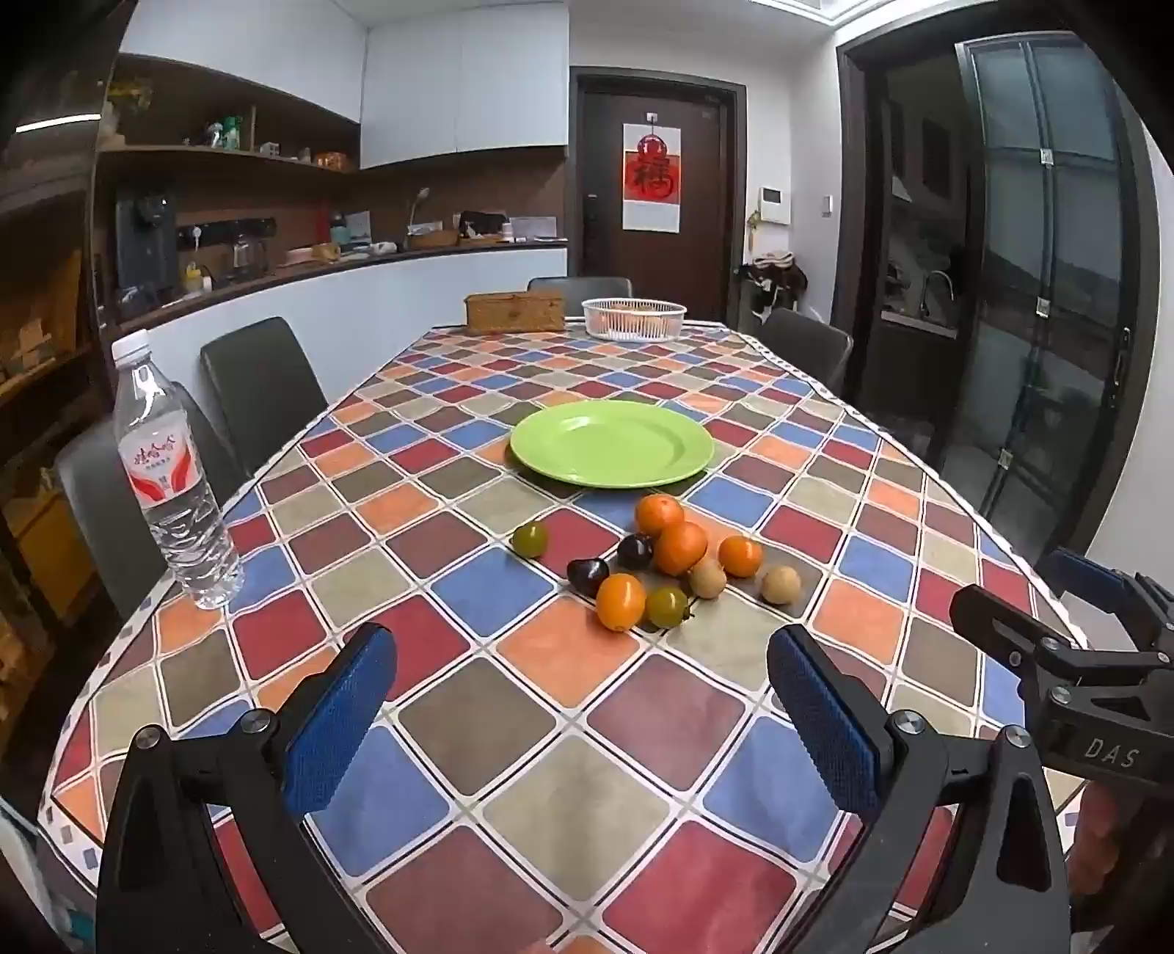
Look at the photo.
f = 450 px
Does the green plate at <613, 445> lie farther from the camera than the wicker box at <507, 310>, or closer to it?
=> closer
Is the orange tomato at <682, 544> narrow enough to fit between gripper fingers opened all the way to 3 centimetres? Yes or no?
=> no
Using the wrist camera's axes, express the position of the green plate at <613, 445> relative to the orange tomato at <682, 544> as left/right, up/down and forward/back distances.
=> 3.4 centimetres left, then 9.1 centimetres up, then 19.4 centimetres forward
Is the orange tomato at <682, 544> supposed to come closer to the camera or go farther from the camera to get to the white basket at <617, 319>?
=> farther
The white basket at <617, 319> is the goal: which vertical direction on screen gets the orange tomato at <682, 544> there?
=> up
On screen, must the orange tomato at <682, 544> move down or up to reach the wicker box at <507, 310>?
=> up
